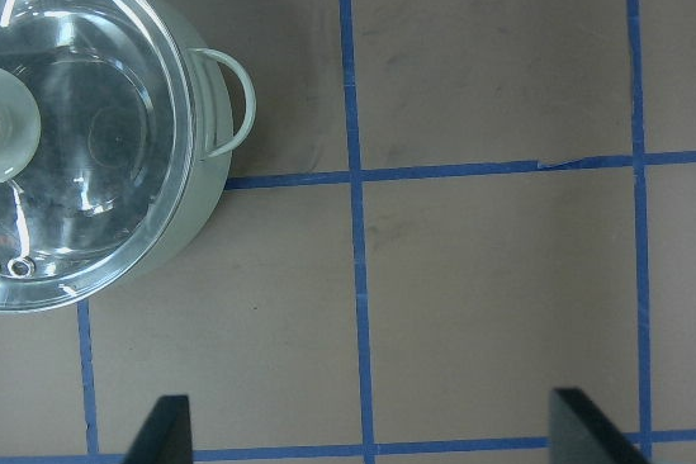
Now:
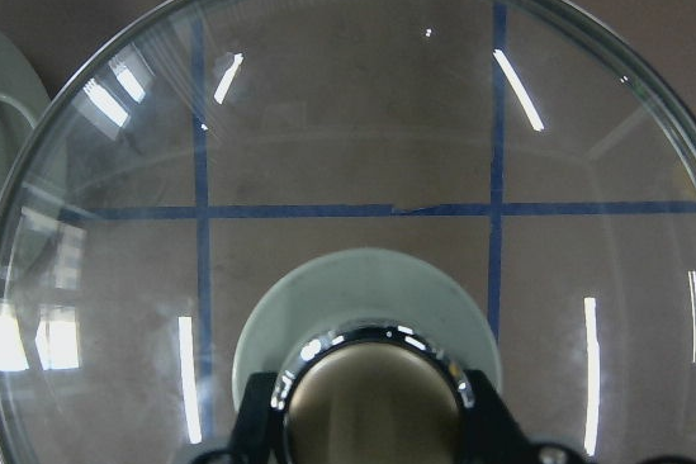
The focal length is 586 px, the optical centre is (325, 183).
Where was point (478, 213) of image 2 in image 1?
[621, 165]
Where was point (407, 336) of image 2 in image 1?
out of view
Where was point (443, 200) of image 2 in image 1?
[587, 154]
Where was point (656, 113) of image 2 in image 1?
out of view
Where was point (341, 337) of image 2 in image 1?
out of view
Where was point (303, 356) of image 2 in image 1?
out of view
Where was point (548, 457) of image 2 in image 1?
on the gripper
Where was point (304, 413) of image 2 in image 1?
out of view
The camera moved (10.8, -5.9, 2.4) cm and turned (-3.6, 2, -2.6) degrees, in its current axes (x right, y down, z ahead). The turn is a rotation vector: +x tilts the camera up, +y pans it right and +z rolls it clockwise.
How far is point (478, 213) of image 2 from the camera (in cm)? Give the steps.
Match in image 1: (621, 165)
Lens distortion: small
With the camera's turn undone = (621, 165) rotated by (3.6, -2, 2.6) degrees = (598, 141)
Shift in x = 598 - 478 = 120 px
Pixels from centre = 598 - 325 = 273 px
Depth = (focal length × move right - pixels from centre × move ahead) / shift = (586 × 10.8 - 273 × 2.4) / 120 = (6328.8 - 655.2) / 120 = 5673.6 / 120 = 47.3 cm
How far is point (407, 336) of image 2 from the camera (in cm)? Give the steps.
Match in image 1: out of view, so can't triangulate
Estimated depth ≈ 12.7 cm
